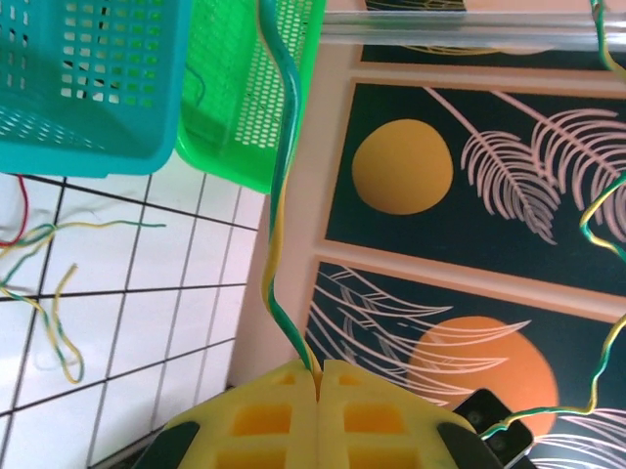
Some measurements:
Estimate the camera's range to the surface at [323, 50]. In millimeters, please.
767 mm

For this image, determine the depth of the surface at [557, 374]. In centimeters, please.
59.8 cm

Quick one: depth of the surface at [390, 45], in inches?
28.7 in

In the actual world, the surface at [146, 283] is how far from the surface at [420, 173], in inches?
19.2 in

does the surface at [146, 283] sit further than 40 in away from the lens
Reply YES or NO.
NO

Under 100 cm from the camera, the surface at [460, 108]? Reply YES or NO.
YES

